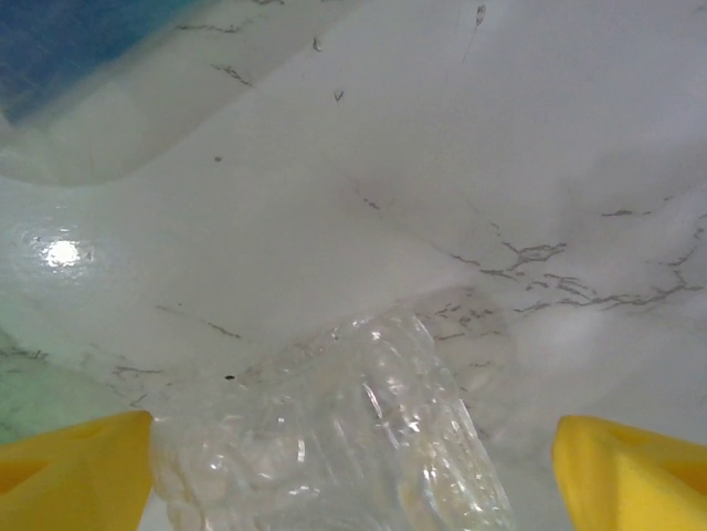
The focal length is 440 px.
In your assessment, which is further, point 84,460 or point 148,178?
point 148,178

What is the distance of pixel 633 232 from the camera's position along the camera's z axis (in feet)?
0.41

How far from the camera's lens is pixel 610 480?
0.244 feet

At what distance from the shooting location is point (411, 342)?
12.4 cm

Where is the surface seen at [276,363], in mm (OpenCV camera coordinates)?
(-22, 27, 123)

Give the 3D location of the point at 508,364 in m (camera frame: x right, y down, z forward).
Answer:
(0.045, 0.027, 0.125)

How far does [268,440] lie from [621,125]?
0.13m

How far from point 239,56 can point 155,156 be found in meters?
0.04

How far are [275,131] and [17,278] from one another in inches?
3.23

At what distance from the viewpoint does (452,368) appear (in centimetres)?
12.5

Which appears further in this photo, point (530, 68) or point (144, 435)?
point (530, 68)

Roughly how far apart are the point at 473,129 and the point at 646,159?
5.1 cm

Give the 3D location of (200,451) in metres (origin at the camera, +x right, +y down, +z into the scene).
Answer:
(-0.043, 0.051, 0.121)

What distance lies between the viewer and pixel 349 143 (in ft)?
0.39

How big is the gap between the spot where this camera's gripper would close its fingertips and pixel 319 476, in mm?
37

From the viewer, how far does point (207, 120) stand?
118 millimetres

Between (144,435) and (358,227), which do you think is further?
(358,227)

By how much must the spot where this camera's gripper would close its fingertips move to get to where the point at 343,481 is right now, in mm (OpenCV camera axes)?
(-3, 23, 28)

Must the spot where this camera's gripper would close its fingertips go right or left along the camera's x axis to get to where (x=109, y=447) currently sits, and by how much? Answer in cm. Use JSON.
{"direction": "left", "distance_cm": 4.4}

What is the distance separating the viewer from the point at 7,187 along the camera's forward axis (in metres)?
0.12

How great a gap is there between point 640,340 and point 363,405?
0.272 feet

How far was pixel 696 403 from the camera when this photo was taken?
0.419 feet

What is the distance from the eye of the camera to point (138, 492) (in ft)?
0.28

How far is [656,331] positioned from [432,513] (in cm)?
8.4

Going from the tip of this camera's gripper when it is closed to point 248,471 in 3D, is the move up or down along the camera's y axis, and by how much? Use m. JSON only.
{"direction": "down", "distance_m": 0.020}
